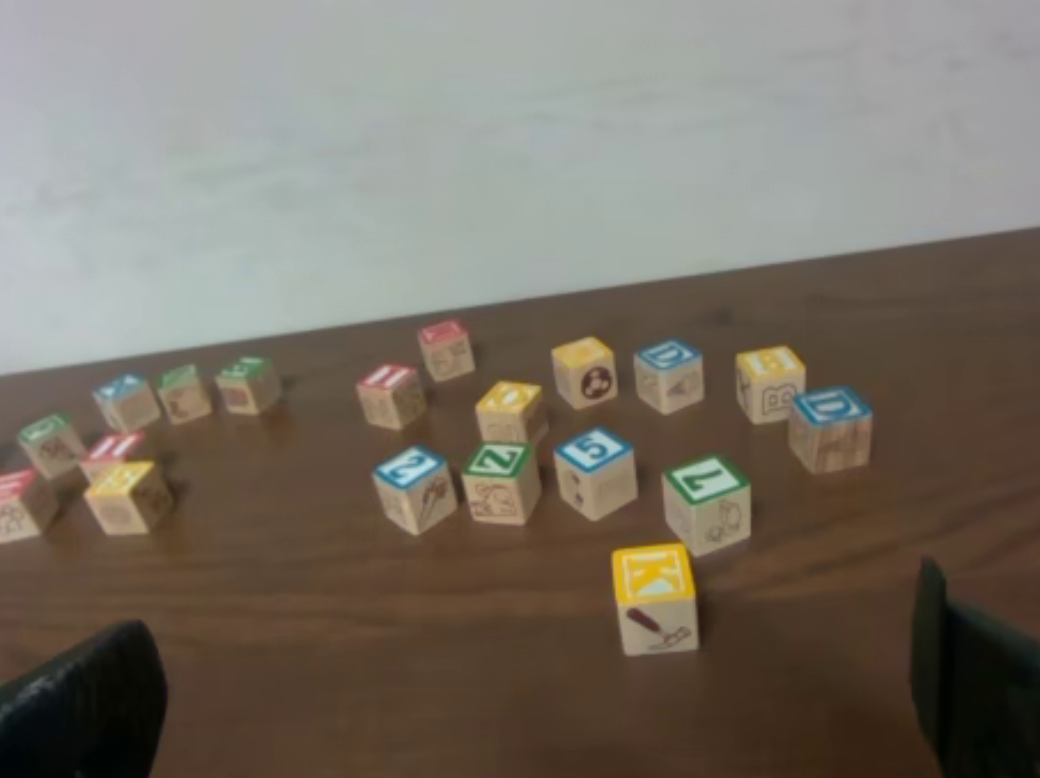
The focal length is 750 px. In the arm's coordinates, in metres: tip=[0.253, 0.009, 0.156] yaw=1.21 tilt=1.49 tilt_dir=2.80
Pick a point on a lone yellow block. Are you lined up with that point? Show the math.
Lone yellow block: pixel (653, 600)
Going straight down, the gripper lands: below the image
Gap right in the image ≈ 0.026 m
Gap up in the image ≈ 0.149 m
Image right, in the arm's axes = (cos(yaw), sin(yaw)) = (cos(1.21), sin(1.21)) = (0.353, 0.936)
Image up, in the arm's axes = (-sin(yaw), cos(yaw)) = (-0.936, 0.353)
Move = gap right × image right + gap up × image up = 0.026 × (0.353, 0.936) + 0.149 × (-0.936, 0.353) = (-0.130, 0.077) m
Goal = tip + move = (0.253, 0.009) + (-0.130, 0.077) = (0.123, 0.086) m
Length of the move = √((-0.130)² + 0.077²) = 0.151 m
Lined up (within 0.02 m)? 0.151 ≥ 0.02, so no
